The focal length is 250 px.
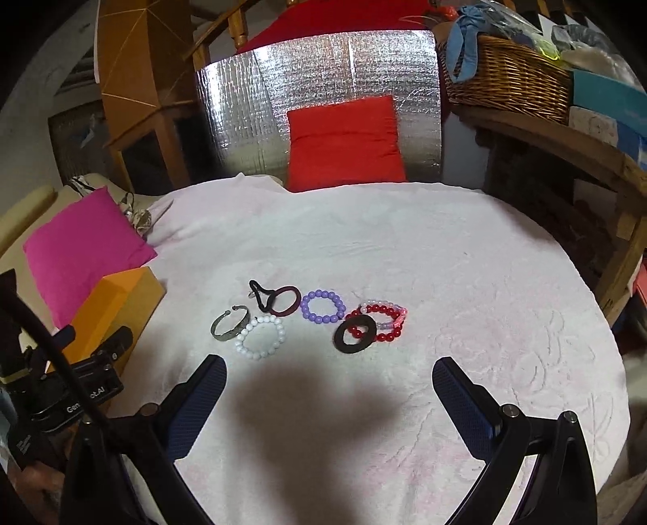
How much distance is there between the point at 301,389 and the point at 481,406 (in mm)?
210

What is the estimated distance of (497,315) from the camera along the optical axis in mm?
244

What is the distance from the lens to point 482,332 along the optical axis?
0.237 m

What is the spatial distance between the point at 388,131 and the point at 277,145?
0.492 meters

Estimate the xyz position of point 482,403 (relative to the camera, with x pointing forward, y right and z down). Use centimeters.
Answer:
(6.6, 5.3, 4.1)

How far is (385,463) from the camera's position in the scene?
17.2 centimetres

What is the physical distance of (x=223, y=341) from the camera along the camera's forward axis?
0.321 meters

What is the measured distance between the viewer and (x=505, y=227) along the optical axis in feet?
1.115

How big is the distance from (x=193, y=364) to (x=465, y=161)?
113.4 centimetres

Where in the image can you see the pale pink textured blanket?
[465, 283]

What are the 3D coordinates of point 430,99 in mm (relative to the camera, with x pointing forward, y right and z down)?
(678, 384, -693)

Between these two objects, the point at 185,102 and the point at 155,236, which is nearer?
the point at 155,236

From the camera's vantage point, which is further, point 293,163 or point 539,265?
point 293,163

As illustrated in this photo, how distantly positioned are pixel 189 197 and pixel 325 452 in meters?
0.777

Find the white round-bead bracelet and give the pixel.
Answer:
(261, 337)

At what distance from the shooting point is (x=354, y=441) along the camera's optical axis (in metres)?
0.195

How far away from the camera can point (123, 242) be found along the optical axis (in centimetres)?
52.8

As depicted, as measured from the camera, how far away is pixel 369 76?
2.163 feet

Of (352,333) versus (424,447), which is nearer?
(424,447)
